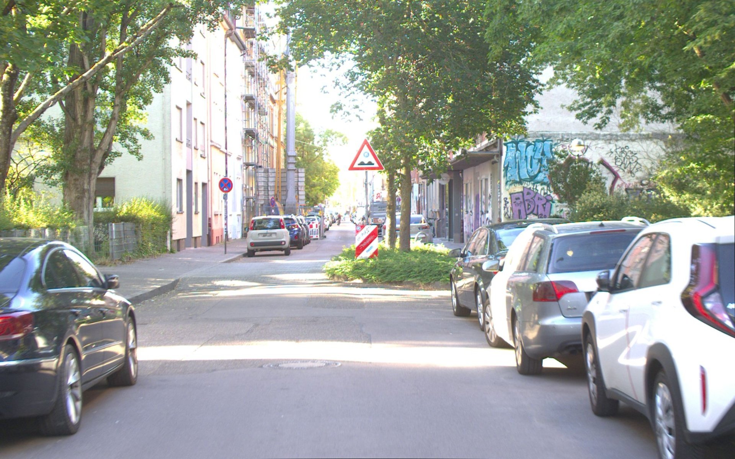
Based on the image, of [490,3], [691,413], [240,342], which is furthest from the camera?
[490,3]

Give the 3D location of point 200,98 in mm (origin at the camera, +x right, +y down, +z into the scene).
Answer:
(-6706, -5106, 53352)

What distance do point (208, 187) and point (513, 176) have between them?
1618 centimetres

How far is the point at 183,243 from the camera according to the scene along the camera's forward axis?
158ft

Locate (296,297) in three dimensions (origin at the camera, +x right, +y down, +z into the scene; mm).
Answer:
(-1268, 1332, 24262)

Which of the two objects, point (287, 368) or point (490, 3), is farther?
point (490, 3)

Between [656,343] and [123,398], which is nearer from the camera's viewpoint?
[656,343]

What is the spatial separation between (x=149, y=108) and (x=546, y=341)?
31.6 m

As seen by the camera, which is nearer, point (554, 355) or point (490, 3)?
point (554, 355)

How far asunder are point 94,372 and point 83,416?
2.10ft

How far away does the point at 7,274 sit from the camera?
8343mm

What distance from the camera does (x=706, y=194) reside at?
87.1ft

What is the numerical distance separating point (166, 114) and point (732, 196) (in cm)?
2909

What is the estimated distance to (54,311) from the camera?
899 centimetres

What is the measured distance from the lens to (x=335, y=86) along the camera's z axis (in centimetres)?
3297

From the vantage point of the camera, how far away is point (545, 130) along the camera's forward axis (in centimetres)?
4662

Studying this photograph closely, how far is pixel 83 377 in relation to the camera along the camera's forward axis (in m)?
9.23

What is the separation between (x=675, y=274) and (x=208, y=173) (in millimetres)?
49311

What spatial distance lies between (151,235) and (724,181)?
20.6 metres

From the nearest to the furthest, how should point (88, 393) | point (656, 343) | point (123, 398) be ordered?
point (656, 343), point (88, 393), point (123, 398)

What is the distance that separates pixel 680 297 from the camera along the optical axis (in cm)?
771

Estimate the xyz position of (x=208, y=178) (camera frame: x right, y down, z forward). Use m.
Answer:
(-6.75, -1.98, 56.48)

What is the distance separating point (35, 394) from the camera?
27.3 ft
